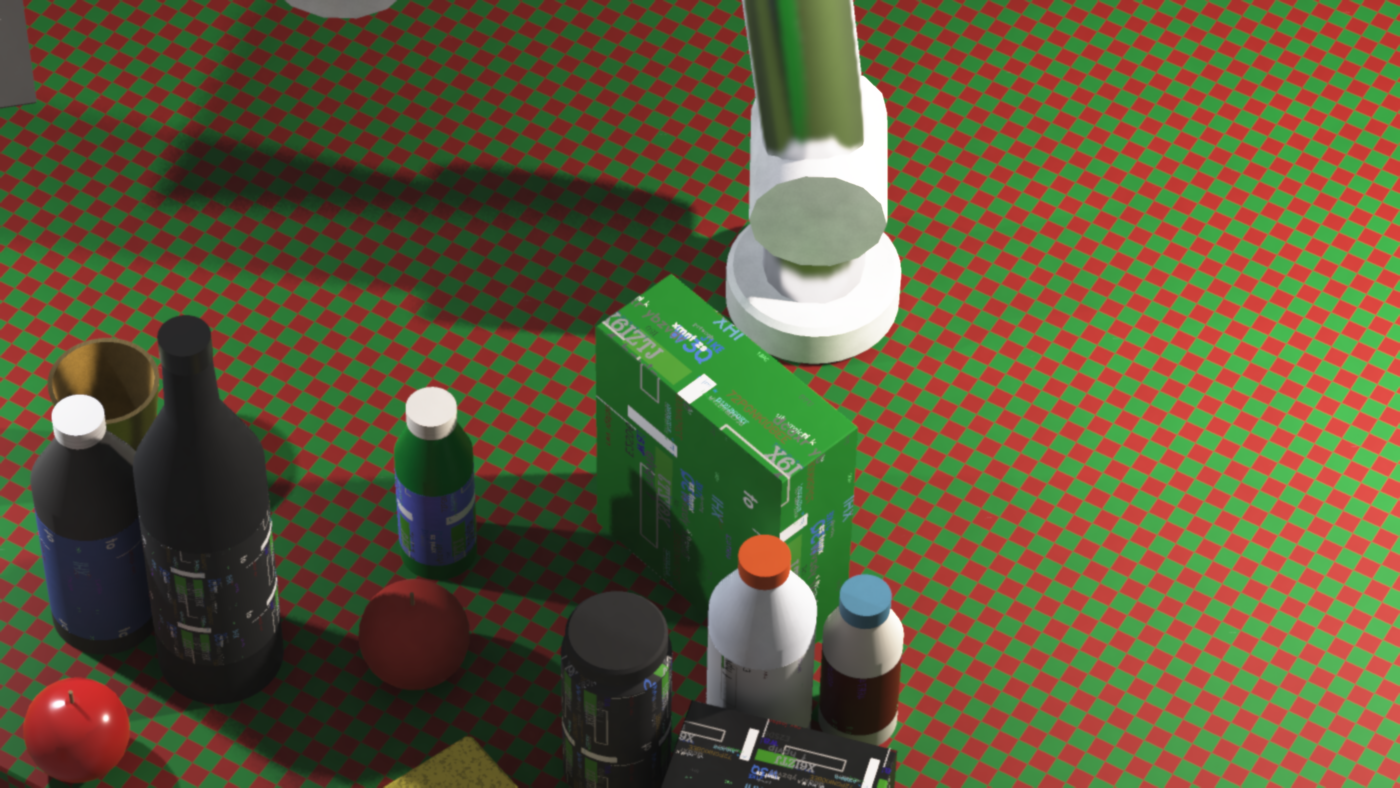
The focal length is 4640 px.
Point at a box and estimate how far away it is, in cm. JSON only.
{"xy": [716, 450], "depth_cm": 270.2}
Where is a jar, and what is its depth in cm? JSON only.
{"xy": [616, 693], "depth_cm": 265.0}
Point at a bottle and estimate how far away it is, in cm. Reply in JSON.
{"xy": [435, 488], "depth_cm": 278.1}
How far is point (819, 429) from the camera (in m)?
2.686
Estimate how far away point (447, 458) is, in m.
2.771
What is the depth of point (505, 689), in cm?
280.1
